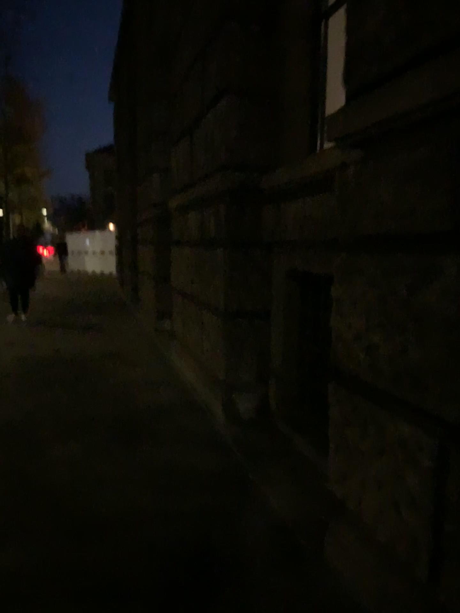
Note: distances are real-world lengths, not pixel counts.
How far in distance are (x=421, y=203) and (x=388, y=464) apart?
829 mm

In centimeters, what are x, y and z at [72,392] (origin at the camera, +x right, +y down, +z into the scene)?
(-137, 81, 448)

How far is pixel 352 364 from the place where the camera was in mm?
1878

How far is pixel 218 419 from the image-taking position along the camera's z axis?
3.81 metres

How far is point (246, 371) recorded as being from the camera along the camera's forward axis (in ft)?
12.2

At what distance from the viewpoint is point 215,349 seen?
4.12 m

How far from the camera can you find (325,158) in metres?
2.61

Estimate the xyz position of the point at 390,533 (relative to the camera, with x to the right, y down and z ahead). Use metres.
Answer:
(0.52, 0.76, 1.67)

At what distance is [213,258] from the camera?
13.3 ft

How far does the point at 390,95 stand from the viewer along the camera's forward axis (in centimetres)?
155

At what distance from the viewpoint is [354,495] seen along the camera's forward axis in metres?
1.89

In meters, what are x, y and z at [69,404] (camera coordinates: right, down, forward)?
(-1.29, 0.85, 4.15)

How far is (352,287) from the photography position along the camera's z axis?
1879 mm

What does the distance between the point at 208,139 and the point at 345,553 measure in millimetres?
3061
